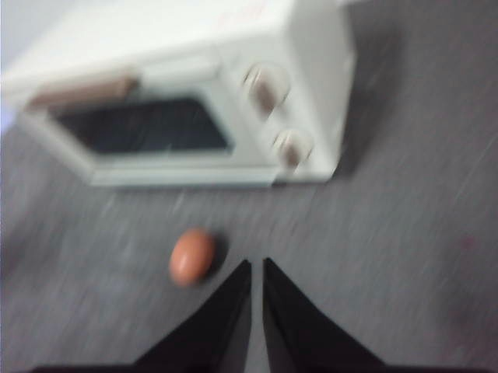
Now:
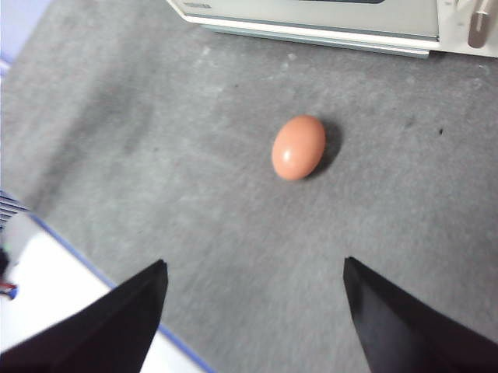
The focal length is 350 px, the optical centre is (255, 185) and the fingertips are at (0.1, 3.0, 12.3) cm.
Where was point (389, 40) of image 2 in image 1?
[246, 173]
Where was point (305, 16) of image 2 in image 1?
[185, 168]
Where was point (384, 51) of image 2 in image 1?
[245, 183]
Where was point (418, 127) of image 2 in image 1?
[278, 228]
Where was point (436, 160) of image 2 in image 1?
[294, 249]
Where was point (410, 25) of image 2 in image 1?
[256, 161]
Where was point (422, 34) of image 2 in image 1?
[266, 166]
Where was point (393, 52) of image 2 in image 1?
[251, 182]
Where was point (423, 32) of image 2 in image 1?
[265, 164]
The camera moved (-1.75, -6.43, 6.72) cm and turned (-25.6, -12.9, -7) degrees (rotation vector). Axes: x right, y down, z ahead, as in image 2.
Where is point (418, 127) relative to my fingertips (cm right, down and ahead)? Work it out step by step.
In image 1: (278, 228)
Lens distortion: small
With the camera's turn undone = (278, 228) rotated by (25.6, 12.9, 7) degrees = (368, 73)
Disparity in y = 73 - 127 = -54 px
Pixels from centre = 73 - 185 = -112 px
Depth = (focal length · move down - pixels from centre · move ahead) / disparity = (350 · (-6.43) - (-112) · 6.72) / (-54) = (-2250.5 - (-752.64)) / (-54) = -1497.86 / (-54) = 27.7 cm
Right of the camera = (x - centre x) · depth / focal length = (418 - 255) · 27.7 / 350 = 12.9 cm
Down from the camera = (y - centre y) · depth / focal length = (127 - 185) · 27.7 / 350 = -4.6 cm
Offset = (right, down, depth) - fingertips = (12.9, -4.6, 27.7) - (0.1, 3.0, 12.3) = (12.8, -7.6, 15.4) cm
Is that point where the fingertips would close? no
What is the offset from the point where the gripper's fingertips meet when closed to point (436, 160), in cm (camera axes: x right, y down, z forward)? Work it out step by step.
In image 1: (294, 249)
Lens distortion: small
With the camera's turn undone = (294, 249) rotated by (25.6, 12.9, 7) degrees = (381, 98)
Disparity in y = 98 - 160 = -62 px
Pixels from centre = 98 - 185 = -87 px
Depth = (focal length · move down - pixels from centre · move ahead) / disparity = (350 · (-6.43) - (-87) · 6.72) / (-62) = (-2250.5 - (-584.64)) / (-62) = -1665.86 / (-62) = 26.9 cm
Right of the camera = (x - centre x) · depth / focal length = (436 - 255) · 26.9 / 350 = 13.9 cm
Down from the camera = (y - centre y) · depth / focal length = (160 - 185) · 26.9 / 350 = -1.9 cm
Offset = (right, down, depth) - fingertips = (13.9, -1.9, 26.9) - (0.1, 3.0, 12.3) = (13.8, -4.9, 14.6) cm
Is that point where the fingertips would close? no
